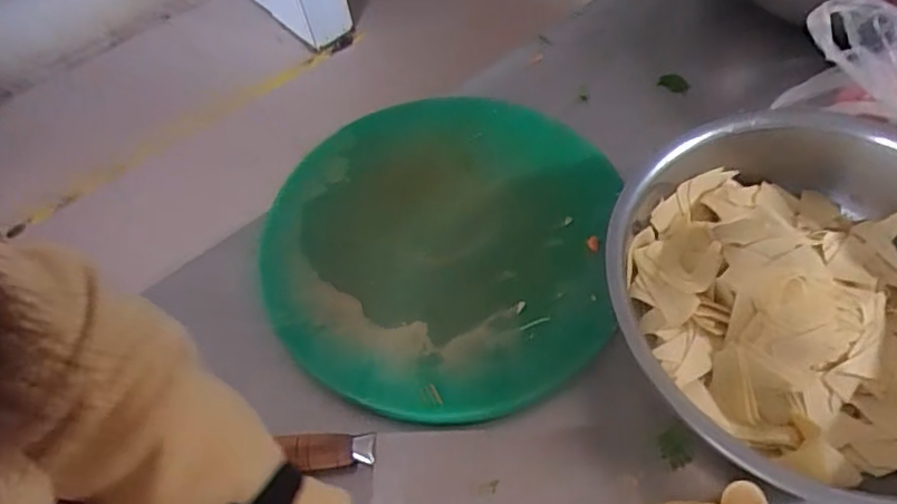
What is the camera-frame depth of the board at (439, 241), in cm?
72.2
